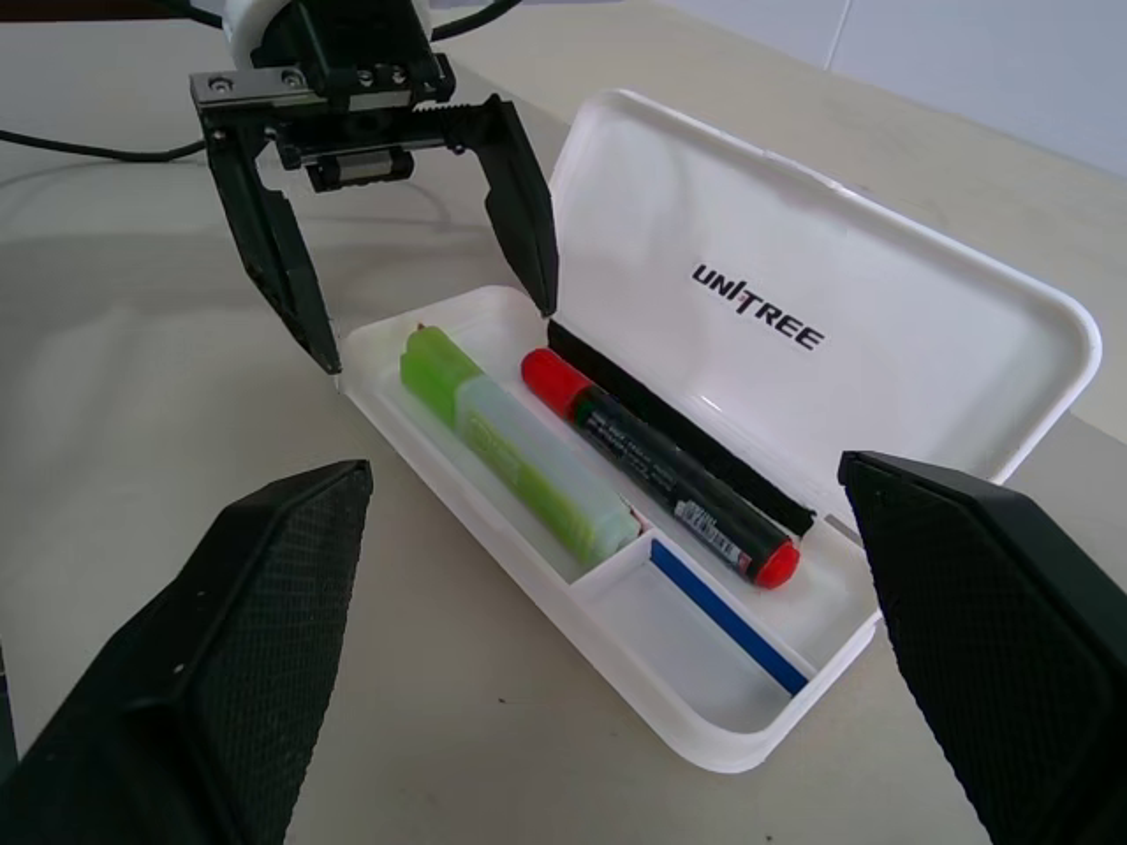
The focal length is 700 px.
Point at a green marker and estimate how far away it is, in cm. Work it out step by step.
Location: (525, 456)
Edge pixels: (492, 467), (538, 421)
Size in the image = √((538 − 492)² + (467 − 421)²) = 65 px
True size ≈ 2.3 cm
Depth = focal length × true size ÷ size in the image = 700 × 2.3 ÷ 65 = 24.8 cm
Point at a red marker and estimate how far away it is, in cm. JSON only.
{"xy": [726, 523], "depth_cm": 21.5}
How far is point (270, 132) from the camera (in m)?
0.217
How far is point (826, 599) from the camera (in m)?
0.213
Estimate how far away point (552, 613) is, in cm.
19.9
